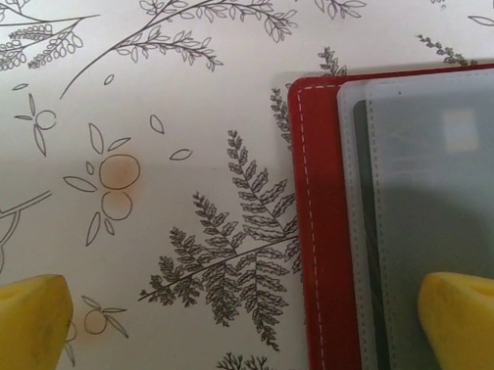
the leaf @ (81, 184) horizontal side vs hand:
Left
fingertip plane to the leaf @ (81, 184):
3.0 centimeters
